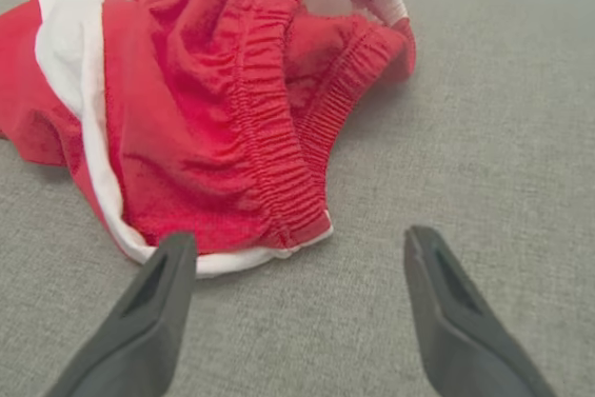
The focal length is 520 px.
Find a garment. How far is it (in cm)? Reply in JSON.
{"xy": [179, 91], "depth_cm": 18.1}
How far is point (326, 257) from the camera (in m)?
0.18
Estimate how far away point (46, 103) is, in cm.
21.0
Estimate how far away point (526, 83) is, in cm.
25.0
